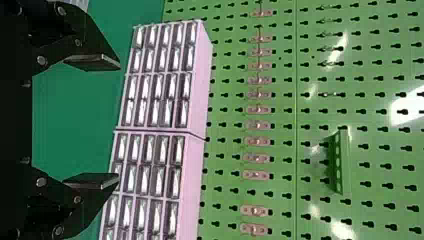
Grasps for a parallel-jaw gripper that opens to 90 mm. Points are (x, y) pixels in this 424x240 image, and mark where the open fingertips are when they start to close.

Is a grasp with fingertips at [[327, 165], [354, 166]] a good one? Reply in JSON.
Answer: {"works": true}

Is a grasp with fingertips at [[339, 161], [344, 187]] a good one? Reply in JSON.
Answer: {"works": false, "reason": "too_narrow"}

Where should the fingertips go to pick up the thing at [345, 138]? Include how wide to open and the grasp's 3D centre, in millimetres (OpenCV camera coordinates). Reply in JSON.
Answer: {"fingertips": [[328, 159], [353, 163]], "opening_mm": 60, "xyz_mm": [332, 101, 557]}

